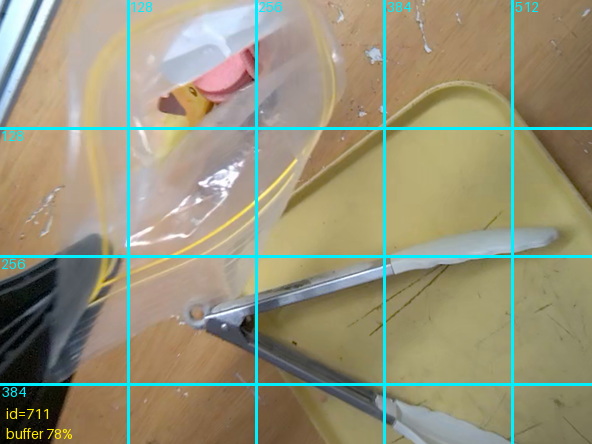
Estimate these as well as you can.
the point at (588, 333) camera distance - 27.0 centimeters.
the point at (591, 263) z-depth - 25.9 centimeters.
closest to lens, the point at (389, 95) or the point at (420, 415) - The point at (389, 95).
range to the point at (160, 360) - 36.2 centimeters.
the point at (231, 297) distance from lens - 31.1 centimeters.
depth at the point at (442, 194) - 26.7 centimeters.
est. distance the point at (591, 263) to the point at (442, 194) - 8.9 centimeters.
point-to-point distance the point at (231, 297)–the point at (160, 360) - 10.7 centimeters.
